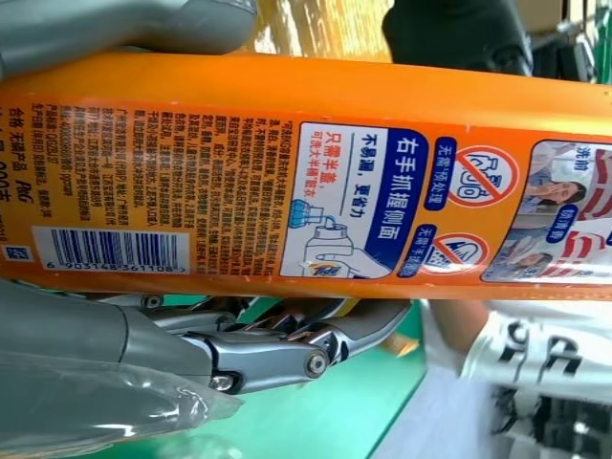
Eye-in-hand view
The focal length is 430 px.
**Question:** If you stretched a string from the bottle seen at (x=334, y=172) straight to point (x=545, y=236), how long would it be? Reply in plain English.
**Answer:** Just about 2.4 in.

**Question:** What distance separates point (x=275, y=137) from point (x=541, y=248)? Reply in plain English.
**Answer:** Straight line: 3.0 in.

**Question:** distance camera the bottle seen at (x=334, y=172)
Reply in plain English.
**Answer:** Somewhere near 3.8 in.

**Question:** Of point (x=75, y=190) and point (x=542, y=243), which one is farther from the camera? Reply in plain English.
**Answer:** The farther one is point (x=542, y=243).

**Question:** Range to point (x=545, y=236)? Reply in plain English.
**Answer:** Depth: 4.5 in.

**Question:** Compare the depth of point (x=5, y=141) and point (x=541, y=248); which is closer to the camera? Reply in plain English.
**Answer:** Should be point (x=5, y=141).

